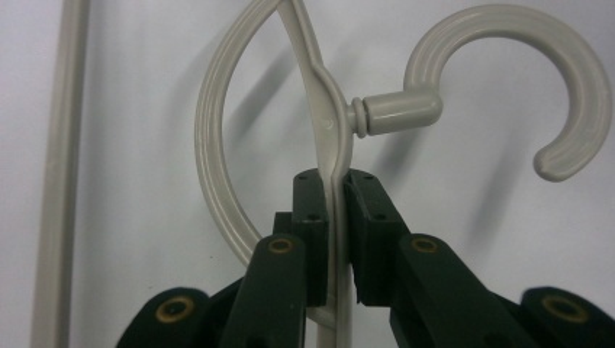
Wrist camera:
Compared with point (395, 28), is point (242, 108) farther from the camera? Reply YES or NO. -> NO
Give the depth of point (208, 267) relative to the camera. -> 13.1 cm
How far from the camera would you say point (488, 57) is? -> 17.8 cm
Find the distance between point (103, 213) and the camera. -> 13.0 cm
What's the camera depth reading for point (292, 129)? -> 15.1 cm
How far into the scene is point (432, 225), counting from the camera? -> 14.9 cm
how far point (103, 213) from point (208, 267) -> 4.9 cm
